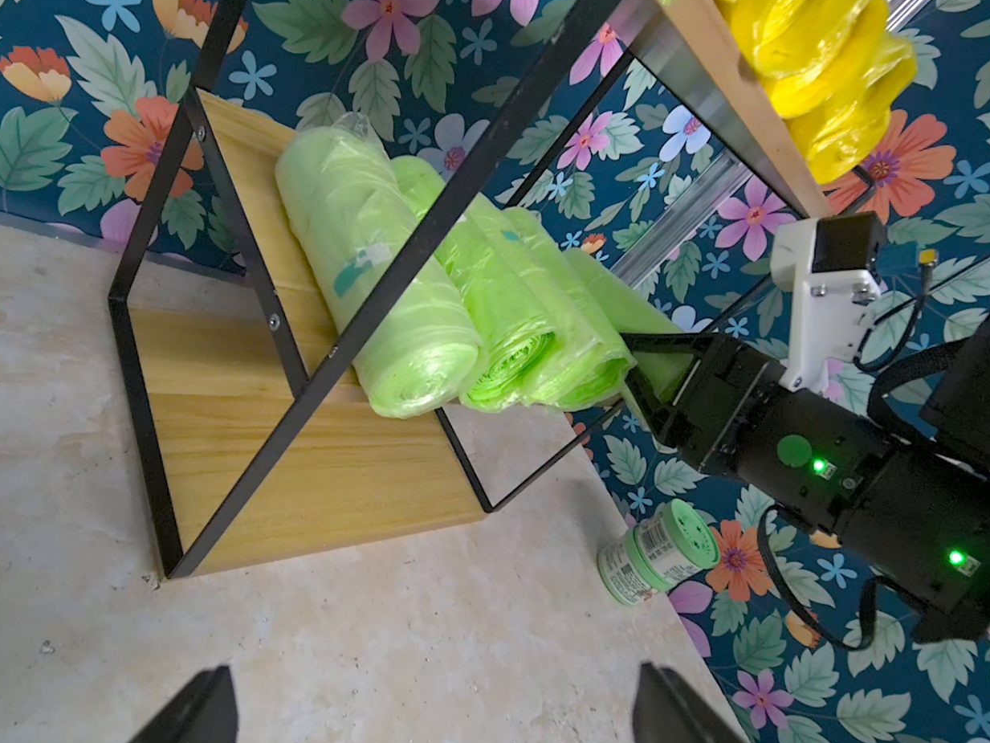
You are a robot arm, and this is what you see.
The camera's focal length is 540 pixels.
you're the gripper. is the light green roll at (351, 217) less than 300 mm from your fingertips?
yes
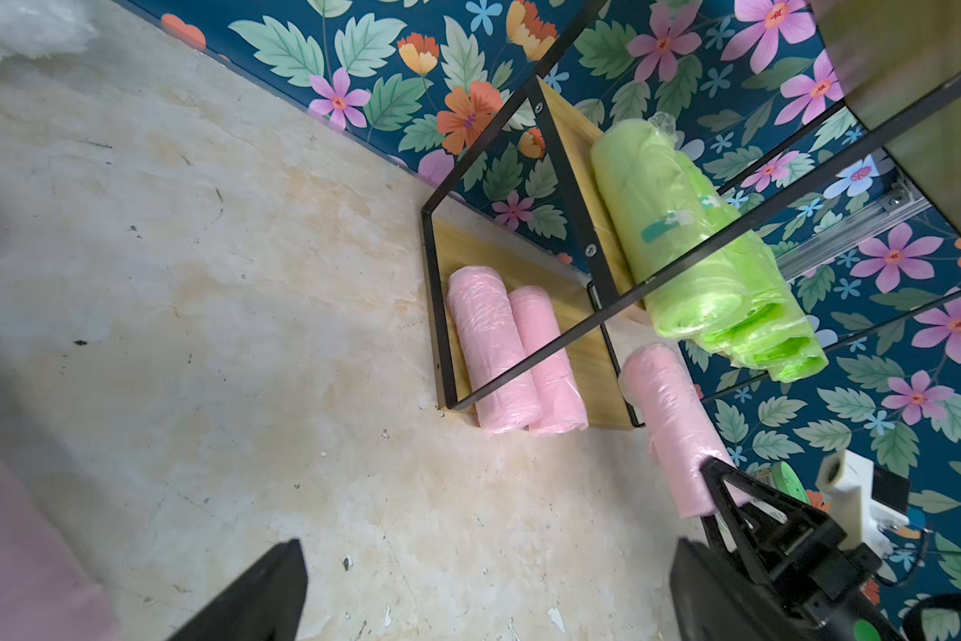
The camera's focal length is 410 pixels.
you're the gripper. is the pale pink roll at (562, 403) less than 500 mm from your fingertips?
yes
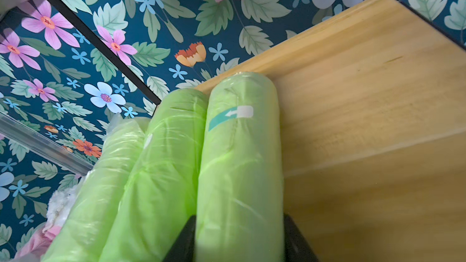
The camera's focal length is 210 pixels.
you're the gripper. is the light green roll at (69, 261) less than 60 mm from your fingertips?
no
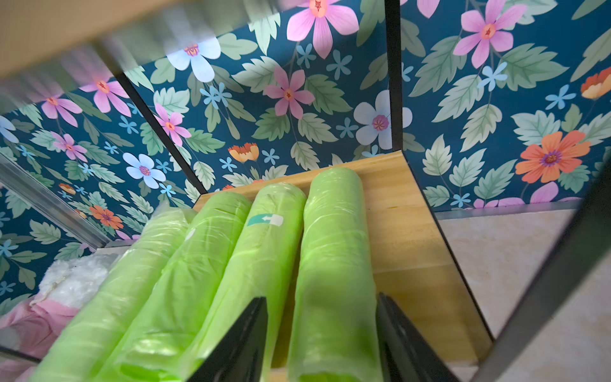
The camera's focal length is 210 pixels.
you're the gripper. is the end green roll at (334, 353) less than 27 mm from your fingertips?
yes
